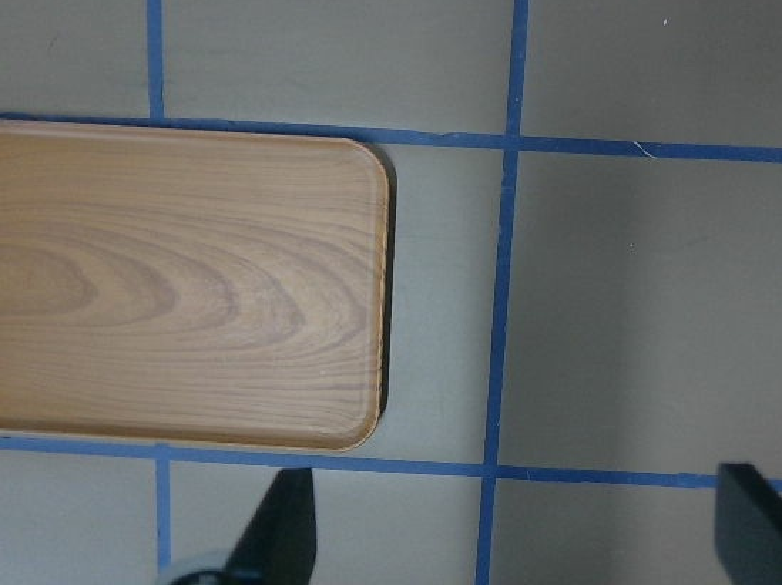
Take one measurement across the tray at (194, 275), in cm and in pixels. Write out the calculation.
Actual span ≈ 22.8 cm
Edges: (182, 441), (197, 131)
Apparent span = √((197 - 182)² + (441 - 131)²) = 310 px
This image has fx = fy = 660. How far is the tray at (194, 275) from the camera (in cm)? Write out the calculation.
Distance = focal length · actual span / apparent span = 660 · 22.8 / 310 = 48.5 cm
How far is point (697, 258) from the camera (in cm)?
46.7
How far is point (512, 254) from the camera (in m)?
0.469
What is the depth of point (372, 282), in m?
0.471
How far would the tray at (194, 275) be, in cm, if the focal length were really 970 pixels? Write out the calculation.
Distance = focal length · actual span / apparent span = 970 · 22.8 / 310 = 71.3 cm
